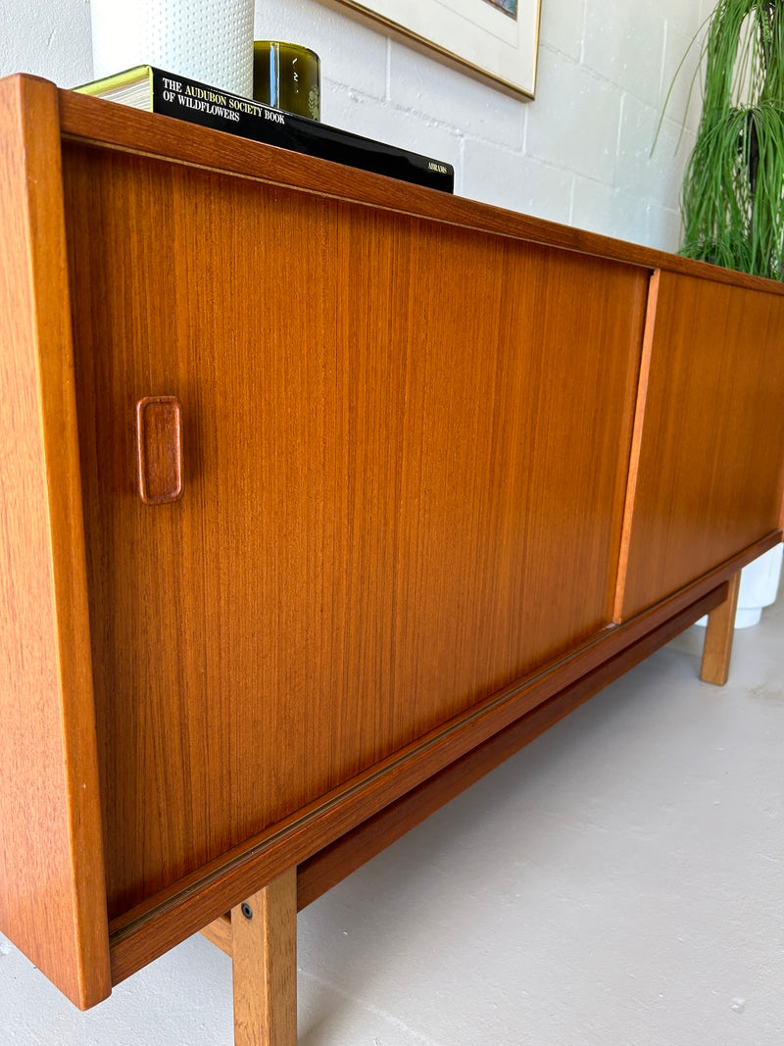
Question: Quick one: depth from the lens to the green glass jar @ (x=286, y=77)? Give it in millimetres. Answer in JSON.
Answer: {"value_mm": 1112}

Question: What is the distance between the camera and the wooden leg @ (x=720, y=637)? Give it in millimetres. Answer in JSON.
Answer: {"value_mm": 2119}

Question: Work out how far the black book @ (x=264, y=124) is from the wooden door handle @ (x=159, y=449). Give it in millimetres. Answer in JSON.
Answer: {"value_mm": 280}

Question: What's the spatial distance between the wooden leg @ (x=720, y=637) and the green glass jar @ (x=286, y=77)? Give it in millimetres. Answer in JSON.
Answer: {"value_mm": 1342}

